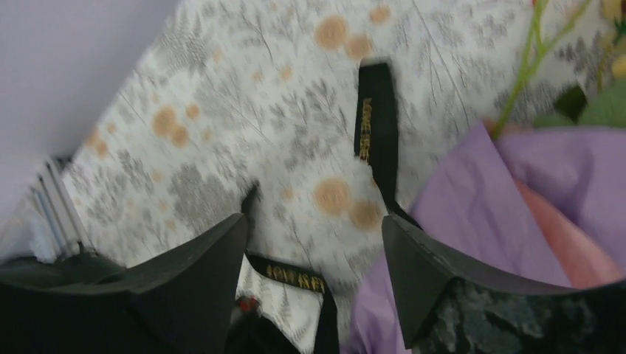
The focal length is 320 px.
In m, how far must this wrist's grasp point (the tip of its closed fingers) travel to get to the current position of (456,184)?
0.134

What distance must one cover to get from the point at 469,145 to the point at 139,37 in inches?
20.52

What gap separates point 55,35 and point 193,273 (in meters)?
0.530

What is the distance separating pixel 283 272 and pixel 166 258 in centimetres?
26.5

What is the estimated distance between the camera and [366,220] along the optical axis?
0.313m

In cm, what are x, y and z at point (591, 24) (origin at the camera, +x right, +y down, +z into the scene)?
(22.0, -12.5, 25.2)

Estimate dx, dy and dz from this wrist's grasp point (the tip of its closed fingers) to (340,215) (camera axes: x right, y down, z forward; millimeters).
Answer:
(26, 17, 176)

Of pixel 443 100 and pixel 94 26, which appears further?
pixel 94 26

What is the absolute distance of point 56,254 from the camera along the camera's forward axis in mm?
521

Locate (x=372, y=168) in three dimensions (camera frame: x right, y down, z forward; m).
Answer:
(0.056, -0.012, 0.315)

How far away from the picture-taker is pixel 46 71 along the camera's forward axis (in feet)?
1.514

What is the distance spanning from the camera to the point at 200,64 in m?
0.434

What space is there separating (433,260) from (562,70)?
0.263 metres

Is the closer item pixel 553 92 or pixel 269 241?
pixel 553 92

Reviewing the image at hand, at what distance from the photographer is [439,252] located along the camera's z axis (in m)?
0.095

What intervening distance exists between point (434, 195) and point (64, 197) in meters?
0.592

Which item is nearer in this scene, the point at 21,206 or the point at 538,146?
the point at 538,146

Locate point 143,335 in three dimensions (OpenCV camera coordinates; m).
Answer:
(-0.034, 0.031, 0.063)

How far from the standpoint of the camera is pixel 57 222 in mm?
532

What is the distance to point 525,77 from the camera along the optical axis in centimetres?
26.9

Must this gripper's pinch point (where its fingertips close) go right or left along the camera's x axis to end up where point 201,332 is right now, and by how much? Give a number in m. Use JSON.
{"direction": "left", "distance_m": 0.033}

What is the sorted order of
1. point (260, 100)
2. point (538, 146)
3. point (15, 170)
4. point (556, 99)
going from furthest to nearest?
1. point (15, 170)
2. point (260, 100)
3. point (556, 99)
4. point (538, 146)

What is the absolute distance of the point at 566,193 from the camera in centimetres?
18.0

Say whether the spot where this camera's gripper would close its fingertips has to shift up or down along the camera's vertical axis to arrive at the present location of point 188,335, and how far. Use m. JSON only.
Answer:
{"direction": "down", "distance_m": 0.023}

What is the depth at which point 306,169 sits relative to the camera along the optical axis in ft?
1.139

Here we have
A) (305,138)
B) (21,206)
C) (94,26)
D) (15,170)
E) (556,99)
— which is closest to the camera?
(556,99)

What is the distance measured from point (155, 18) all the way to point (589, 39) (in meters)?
0.542
